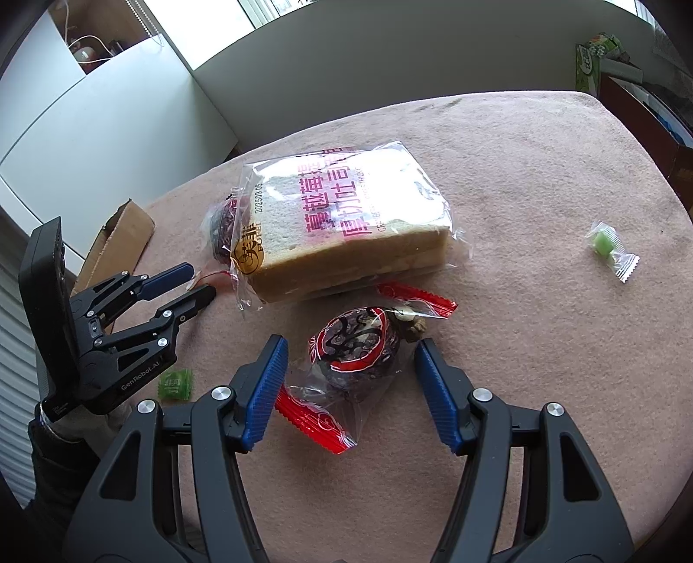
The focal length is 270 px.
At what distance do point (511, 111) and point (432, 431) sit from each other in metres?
0.279

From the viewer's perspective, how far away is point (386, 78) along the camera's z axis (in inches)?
22.43

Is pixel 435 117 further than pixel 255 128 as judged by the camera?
No

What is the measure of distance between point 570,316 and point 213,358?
0.220 m

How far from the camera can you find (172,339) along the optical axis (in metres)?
0.146

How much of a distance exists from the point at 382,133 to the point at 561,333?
0.749ft

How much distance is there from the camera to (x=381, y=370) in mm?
105

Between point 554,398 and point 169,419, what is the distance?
151 millimetres

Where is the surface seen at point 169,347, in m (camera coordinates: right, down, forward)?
(-0.114, 0.047, 0.138)

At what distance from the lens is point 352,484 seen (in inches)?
3.78

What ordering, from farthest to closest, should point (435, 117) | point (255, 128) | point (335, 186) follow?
point (255, 128) > point (435, 117) > point (335, 186)

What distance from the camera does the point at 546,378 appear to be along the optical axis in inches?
3.52

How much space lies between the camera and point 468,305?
0.124 metres

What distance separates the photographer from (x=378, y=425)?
0.109 metres

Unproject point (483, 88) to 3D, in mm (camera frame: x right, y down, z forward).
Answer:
(370, -506, 532)

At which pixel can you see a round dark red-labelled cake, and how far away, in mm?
[354,344], 106 mm

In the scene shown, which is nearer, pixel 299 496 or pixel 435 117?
pixel 299 496

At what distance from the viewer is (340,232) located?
12.1cm
